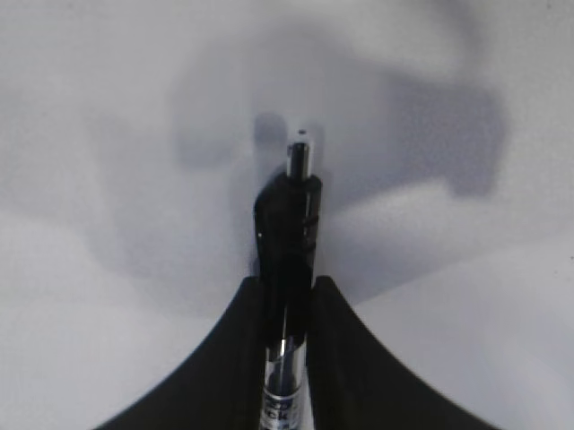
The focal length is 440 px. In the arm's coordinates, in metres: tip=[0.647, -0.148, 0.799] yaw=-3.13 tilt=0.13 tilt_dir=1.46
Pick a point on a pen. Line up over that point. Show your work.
Pen: at (290, 269)
Where the gripper would land: (284, 290)
Offset right in the image: about 0.001 m
Offset up in the image: about 0.014 m
Image right, in the arm's axes = (cos(yaw), sin(yaw)) = (cos(-3.13), sin(-3.13)) = (-1.000, -0.012)
Image up, in the arm's axes = (-sin(yaw), cos(yaw)) = (0.012, -1.000)
Move = offset right * image right + offset up * image up = 0.001 * (-1.000, -0.012) + 0.014 * (0.012, -1.000) = (-0.001, -0.014) m
Goal = tip + move = (0.647, -0.148) + (-0.001, -0.014) = (0.646, -0.162) m
Distance to move = sqrt((-0.001)^2 + (-0.014)^2) = 0.014 m
Already lined up (within 0.02 m)? 0.014 < 0.02, so yes
